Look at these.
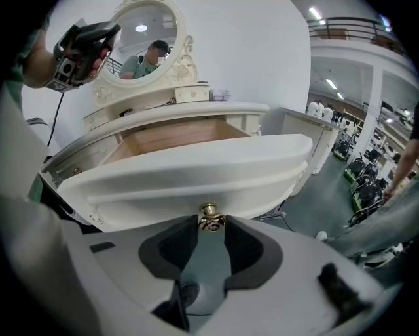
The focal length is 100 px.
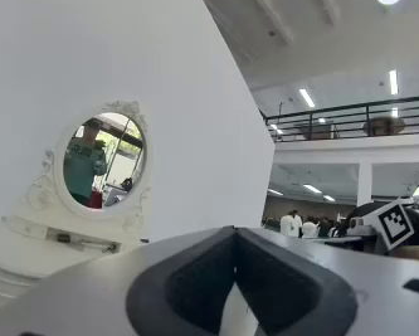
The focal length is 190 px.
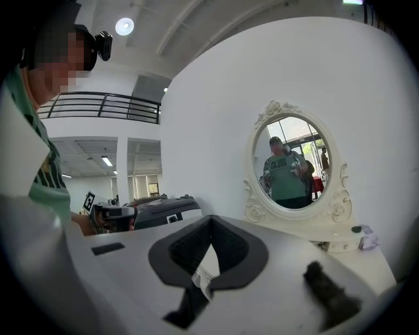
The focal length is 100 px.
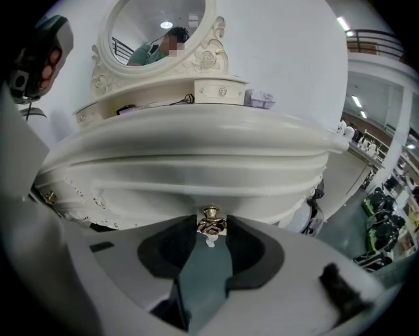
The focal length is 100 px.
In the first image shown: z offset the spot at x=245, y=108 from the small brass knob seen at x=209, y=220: 15.9 cm.
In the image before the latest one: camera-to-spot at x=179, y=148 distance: 146.0 cm.
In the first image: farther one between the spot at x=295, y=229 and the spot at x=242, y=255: The spot at x=295, y=229.
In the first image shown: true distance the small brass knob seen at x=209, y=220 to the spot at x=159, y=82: 68.7 cm.
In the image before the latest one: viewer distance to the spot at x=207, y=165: 98.1 cm.
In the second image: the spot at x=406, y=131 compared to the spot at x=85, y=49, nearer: The spot at x=85, y=49.
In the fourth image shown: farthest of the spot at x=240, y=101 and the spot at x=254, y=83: The spot at x=254, y=83.
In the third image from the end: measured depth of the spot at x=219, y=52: 159.5 cm.
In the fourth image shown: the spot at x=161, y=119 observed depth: 6.5 cm.
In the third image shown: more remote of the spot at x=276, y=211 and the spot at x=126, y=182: The spot at x=126, y=182.
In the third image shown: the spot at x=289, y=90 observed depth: 42.1 cm.
